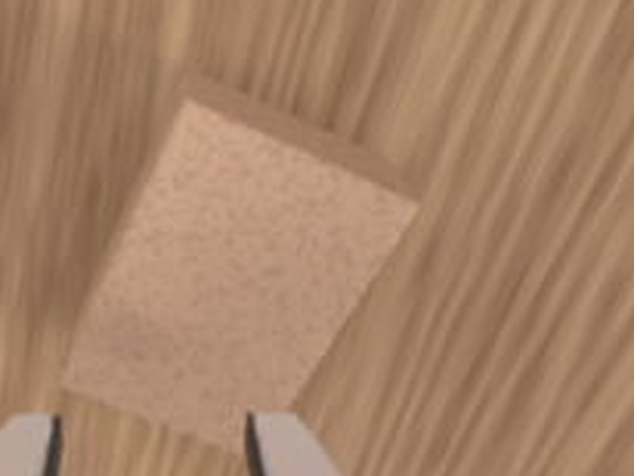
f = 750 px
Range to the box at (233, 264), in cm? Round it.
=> 14 cm
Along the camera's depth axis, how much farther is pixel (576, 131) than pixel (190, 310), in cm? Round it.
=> 3 cm
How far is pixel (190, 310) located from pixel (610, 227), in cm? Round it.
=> 9 cm
